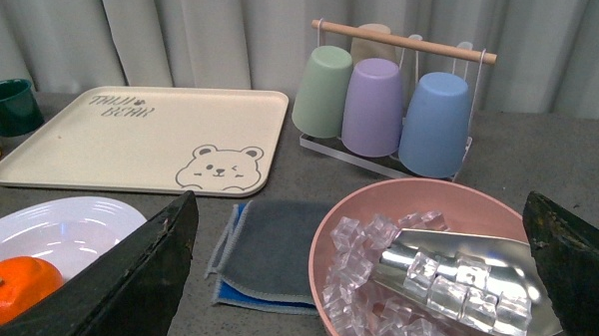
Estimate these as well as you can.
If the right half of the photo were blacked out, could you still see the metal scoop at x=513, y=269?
no
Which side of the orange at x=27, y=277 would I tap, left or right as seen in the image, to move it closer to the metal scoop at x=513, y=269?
left
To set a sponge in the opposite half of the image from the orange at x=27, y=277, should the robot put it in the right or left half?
right
